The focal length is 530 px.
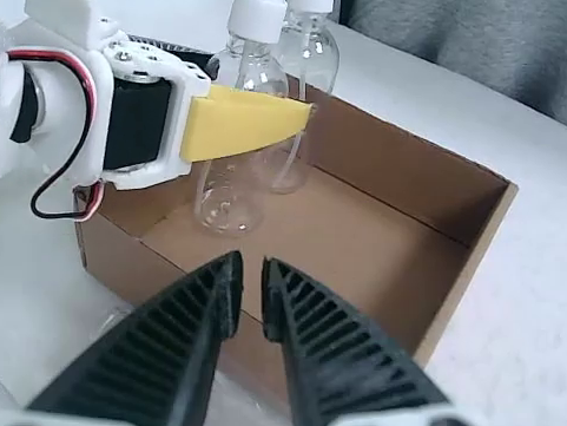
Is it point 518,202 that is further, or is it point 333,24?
point 333,24

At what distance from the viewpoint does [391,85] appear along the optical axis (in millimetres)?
444

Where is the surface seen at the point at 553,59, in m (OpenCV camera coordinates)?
(0.217, -0.123, 0.426)

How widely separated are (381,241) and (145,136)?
167 millimetres

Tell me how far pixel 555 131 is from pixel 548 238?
0.459 ft

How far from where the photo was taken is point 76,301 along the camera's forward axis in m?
0.244

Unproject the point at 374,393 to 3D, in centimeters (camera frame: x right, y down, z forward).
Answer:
(1.5, 2.9, 8.8)

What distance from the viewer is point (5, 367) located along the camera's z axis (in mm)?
216

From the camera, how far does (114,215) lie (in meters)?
0.255

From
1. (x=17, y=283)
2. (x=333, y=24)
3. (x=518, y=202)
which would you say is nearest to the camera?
(x=17, y=283)

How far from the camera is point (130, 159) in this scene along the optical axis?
0.179 m

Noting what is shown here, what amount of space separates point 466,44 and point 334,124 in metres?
0.215

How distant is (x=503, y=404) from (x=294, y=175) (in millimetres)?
163

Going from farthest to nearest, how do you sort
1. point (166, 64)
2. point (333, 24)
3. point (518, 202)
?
point (333, 24)
point (518, 202)
point (166, 64)

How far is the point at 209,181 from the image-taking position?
0.989ft

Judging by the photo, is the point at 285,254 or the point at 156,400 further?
the point at 285,254

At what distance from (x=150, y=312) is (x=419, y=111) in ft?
1.158

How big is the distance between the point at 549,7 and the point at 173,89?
0.351 m

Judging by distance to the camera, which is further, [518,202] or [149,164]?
[518,202]

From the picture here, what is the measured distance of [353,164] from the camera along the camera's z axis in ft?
1.082

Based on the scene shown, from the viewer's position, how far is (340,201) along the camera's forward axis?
322mm

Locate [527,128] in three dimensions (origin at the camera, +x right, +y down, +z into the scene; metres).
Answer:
(0.195, -0.068, 0.425)

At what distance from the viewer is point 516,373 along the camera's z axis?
25.3 centimetres
